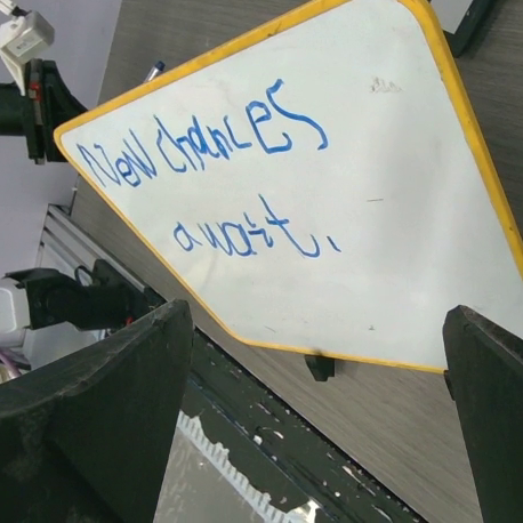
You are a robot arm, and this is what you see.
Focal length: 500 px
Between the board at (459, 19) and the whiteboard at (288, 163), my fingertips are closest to the whiteboard.
